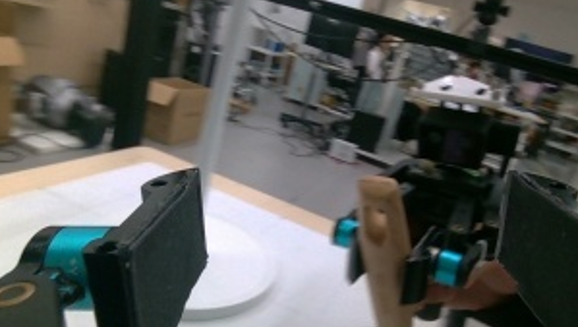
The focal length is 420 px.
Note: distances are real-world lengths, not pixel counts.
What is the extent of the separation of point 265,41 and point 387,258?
4853 millimetres

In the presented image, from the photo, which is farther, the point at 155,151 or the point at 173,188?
the point at 155,151

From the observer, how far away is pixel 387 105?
3526 millimetres

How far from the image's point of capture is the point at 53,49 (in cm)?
262.0

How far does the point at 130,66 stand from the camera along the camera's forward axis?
4.484 feet

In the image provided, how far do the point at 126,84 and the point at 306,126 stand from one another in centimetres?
250.3

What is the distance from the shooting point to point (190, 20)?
3.446m

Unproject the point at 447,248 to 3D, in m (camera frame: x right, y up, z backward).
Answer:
(0.075, -0.040, -0.193)

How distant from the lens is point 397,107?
3588mm

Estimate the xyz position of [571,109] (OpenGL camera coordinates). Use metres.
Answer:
(3.001, 0.576, -4.282)

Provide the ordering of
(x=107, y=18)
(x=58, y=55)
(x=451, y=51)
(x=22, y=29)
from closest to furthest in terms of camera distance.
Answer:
1. (x=451, y=51)
2. (x=22, y=29)
3. (x=58, y=55)
4. (x=107, y=18)

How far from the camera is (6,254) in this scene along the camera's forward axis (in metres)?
0.402

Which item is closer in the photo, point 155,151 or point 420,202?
point 420,202

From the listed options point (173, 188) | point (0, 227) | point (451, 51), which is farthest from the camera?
point (451, 51)

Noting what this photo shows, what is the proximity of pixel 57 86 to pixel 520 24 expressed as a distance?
176.96 inches

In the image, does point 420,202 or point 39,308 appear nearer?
point 39,308

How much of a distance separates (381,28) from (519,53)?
338 mm

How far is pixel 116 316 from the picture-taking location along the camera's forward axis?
0.217 feet

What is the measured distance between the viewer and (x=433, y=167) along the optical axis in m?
0.260

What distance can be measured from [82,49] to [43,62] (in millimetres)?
293

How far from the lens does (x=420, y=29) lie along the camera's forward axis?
104.3 cm

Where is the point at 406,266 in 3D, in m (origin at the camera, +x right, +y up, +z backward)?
(0.050, -0.044, -0.175)

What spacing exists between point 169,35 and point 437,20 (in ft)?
8.788
